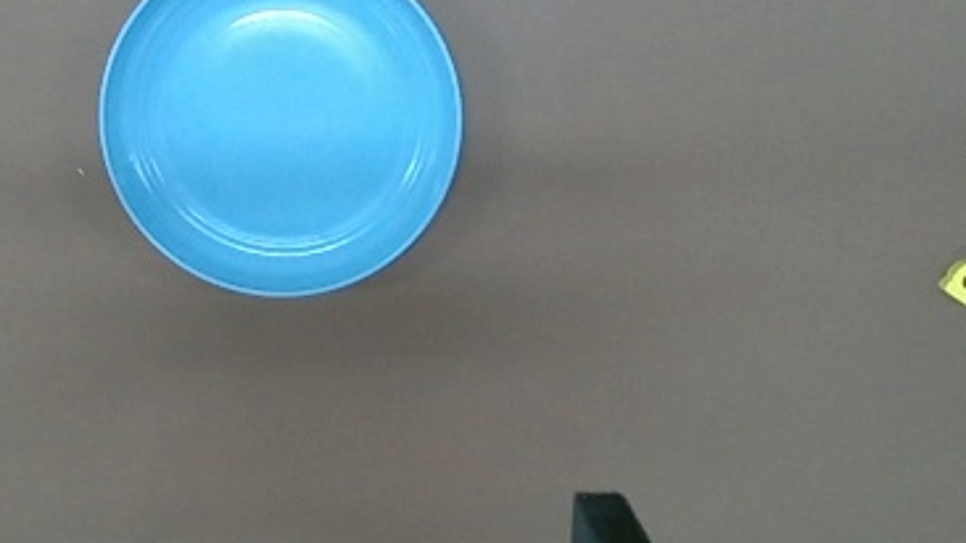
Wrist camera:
> Estimate the distance between the fingertips and the blue plate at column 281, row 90. [cm]
41.7 centimetres.
